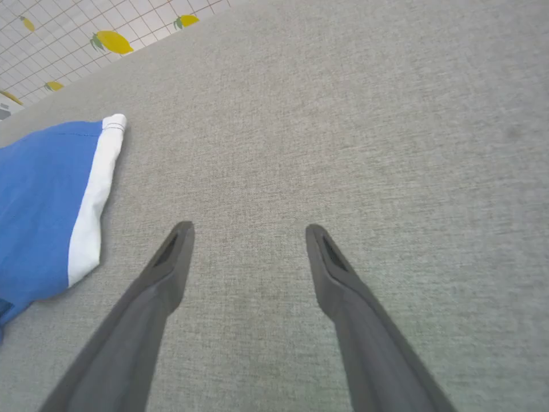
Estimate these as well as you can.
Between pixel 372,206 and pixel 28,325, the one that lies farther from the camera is pixel 28,325.
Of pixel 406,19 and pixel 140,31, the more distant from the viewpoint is pixel 140,31.
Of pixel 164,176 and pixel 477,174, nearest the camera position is pixel 477,174.
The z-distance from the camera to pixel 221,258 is 15.2 centimeters.
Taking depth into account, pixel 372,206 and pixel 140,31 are 91.8 centimeters apart.
